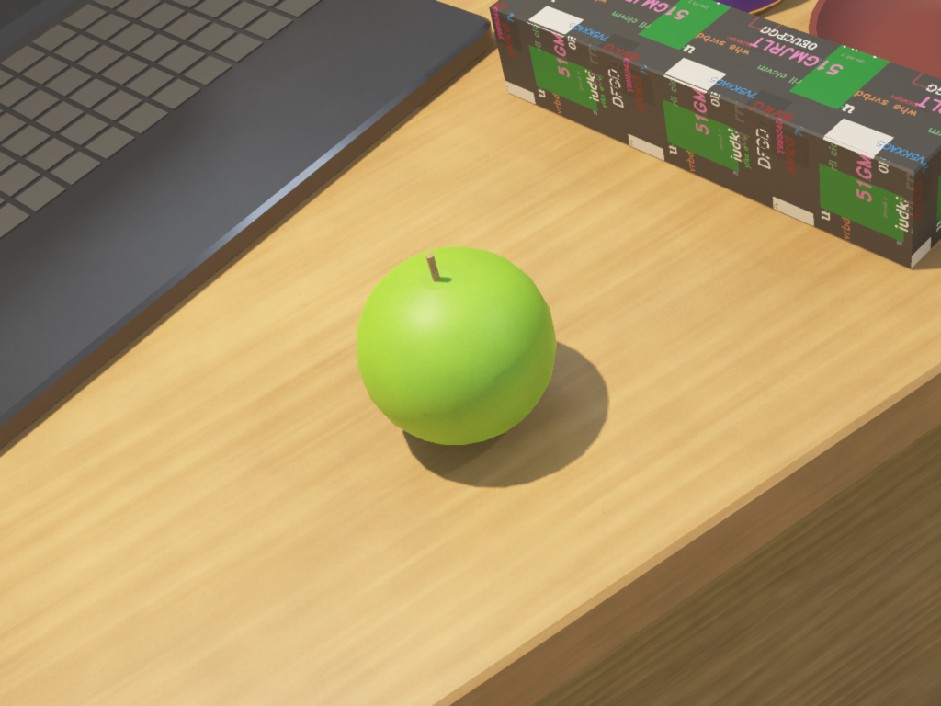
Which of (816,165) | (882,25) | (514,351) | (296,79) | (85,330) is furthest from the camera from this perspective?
(296,79)

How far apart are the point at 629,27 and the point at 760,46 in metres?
0.05

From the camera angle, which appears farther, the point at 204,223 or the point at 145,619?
the point at 204,223

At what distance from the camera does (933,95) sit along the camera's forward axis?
48.2cm

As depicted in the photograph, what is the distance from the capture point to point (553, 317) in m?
0.51

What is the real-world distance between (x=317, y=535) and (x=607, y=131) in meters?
0.21

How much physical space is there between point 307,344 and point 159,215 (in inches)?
3.82

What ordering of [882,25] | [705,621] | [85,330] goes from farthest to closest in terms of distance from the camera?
1. [705,621]
2. [882,25]
3. [85,330]

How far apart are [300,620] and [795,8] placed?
33.9 cm

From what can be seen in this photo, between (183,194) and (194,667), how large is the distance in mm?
218

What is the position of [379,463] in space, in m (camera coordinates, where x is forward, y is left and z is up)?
(0.475, 0.030, -0.037)

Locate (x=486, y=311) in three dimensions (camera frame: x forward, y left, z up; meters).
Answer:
(0.435, -0.005, 0.013)

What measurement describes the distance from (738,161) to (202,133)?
0.750ft

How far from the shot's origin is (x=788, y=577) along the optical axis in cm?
132.8

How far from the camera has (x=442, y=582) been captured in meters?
0.44

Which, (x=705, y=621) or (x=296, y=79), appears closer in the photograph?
(x=296, y=79)

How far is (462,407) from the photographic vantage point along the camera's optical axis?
1.436ft

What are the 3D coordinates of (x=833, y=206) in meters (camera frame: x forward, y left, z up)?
(0.497, -0.126, 0.051)

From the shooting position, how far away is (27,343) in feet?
1.75

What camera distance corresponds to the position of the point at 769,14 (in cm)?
60.5

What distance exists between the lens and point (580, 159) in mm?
563

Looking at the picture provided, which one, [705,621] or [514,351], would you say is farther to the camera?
[705,621]

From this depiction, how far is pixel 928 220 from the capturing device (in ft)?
1.58
